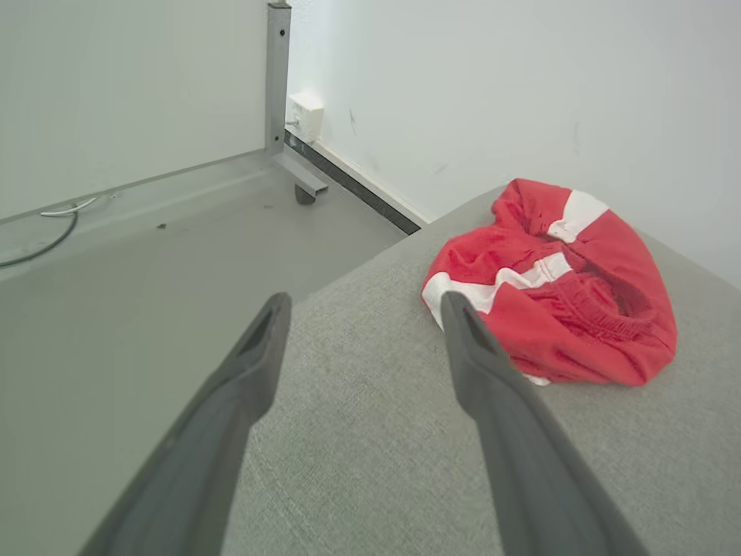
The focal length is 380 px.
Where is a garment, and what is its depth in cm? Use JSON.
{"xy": [552, 271], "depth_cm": 25.6}
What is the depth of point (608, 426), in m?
0.23
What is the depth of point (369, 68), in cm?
76.0
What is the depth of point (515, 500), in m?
0.07
